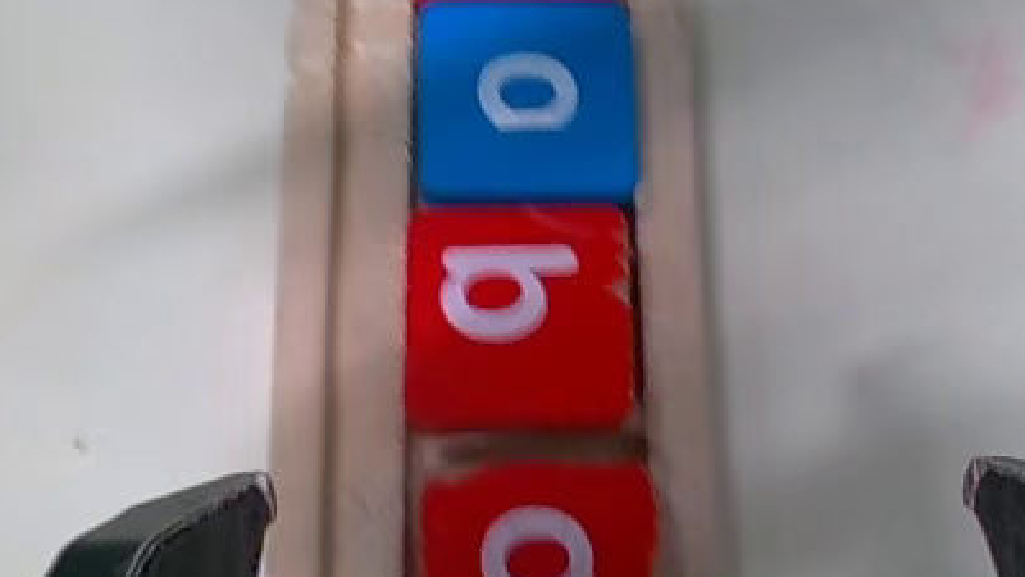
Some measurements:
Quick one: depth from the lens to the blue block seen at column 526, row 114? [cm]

15 centimeters

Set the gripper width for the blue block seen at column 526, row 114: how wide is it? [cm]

3 centimeters

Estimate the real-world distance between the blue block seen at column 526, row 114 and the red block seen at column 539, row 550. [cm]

6 centimeters

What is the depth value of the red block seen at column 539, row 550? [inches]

5 inches

